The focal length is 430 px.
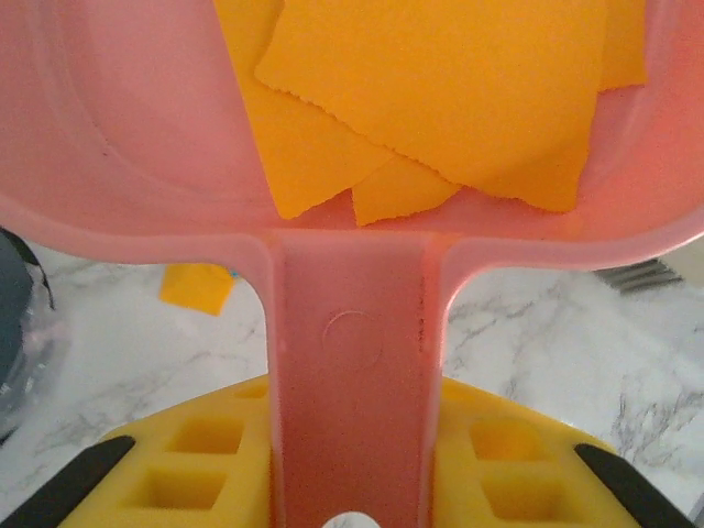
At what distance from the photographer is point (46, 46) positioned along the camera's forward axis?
0.269ft

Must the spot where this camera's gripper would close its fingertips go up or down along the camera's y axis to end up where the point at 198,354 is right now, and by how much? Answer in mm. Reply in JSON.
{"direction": "down", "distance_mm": 42}

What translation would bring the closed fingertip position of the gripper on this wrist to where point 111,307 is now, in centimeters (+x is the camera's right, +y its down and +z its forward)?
(-18.8, 0.6, 24.0)

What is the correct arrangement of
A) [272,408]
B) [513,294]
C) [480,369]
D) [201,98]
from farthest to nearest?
[513,294] → [480,369] → [201,98] → [272,408]

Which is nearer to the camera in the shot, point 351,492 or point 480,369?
point 351,492

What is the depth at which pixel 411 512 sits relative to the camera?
74 millimetres

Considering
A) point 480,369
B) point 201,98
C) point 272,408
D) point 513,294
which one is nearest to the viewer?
point 272,408

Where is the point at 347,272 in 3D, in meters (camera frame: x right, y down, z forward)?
(-0.001, 0.002, 0.065)

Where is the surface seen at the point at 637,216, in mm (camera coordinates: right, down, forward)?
(47, -8, 70)

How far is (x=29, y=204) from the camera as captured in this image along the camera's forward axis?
0.064 meters

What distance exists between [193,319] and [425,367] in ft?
1.007

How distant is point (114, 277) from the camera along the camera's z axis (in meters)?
0.342

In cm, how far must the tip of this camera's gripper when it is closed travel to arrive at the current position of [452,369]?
28.4

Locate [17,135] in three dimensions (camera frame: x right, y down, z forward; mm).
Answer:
(-56, -21, 72)

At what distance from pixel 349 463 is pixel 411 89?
0.069m

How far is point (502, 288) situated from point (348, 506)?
34.3 cm

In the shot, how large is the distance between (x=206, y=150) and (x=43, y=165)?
2.9 cm

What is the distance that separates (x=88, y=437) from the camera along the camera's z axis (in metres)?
0.306

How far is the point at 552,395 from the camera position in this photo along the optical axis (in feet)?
1.195

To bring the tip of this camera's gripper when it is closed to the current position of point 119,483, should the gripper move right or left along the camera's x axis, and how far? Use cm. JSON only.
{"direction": "left", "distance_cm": 3.4}

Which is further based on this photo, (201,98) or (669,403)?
(669,403)

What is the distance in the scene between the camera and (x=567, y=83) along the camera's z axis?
81 millimetres

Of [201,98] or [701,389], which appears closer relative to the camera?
[201,98]

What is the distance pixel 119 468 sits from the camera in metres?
0.063

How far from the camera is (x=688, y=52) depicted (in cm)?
7.8
